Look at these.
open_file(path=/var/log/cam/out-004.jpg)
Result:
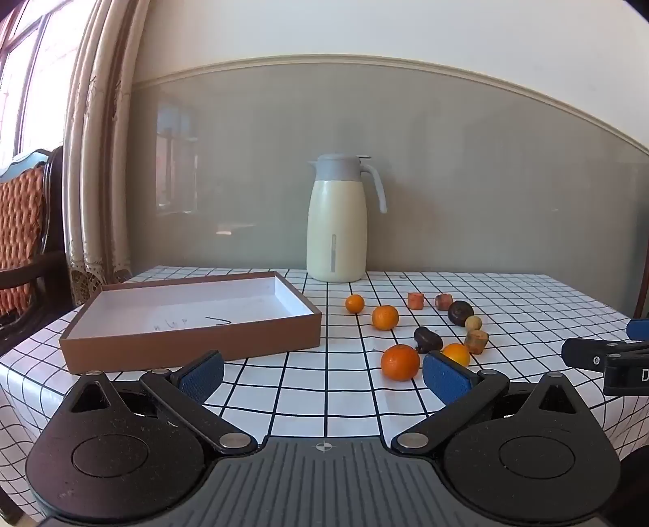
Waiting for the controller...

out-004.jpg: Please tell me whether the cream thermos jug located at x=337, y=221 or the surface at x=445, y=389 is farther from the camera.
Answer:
the cream thermos jug located at x=337, y=221
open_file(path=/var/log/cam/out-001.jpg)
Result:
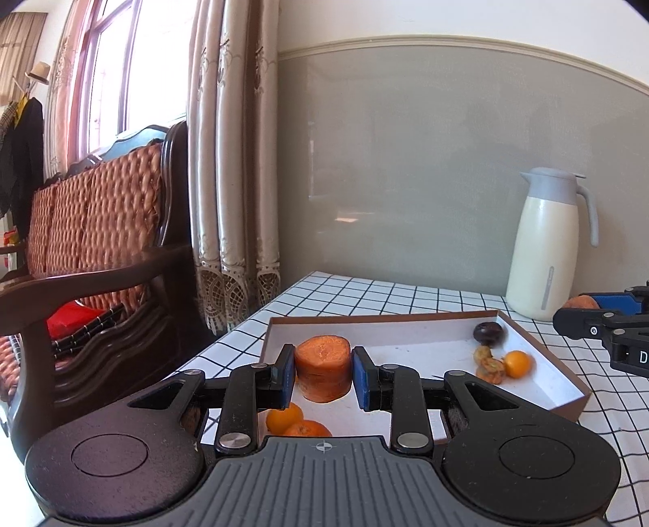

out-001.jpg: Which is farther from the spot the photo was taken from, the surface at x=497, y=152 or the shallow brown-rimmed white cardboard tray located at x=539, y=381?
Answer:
the surface at x=497, y=152
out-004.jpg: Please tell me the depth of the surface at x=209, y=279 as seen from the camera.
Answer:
0.52 m
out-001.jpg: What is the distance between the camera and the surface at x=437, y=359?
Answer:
0.36 m
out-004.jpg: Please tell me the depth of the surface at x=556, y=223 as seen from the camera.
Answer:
0.73 m
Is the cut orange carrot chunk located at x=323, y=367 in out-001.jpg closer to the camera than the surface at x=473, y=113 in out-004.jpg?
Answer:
yes
